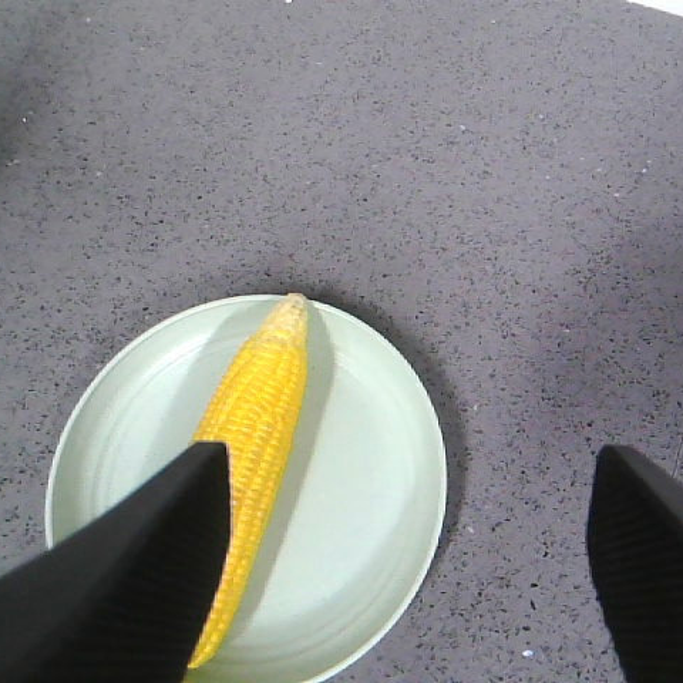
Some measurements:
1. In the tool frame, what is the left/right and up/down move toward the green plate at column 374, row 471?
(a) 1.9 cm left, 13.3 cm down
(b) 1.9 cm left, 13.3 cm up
a
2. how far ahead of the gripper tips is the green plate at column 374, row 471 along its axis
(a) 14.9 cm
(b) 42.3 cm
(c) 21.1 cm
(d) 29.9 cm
c
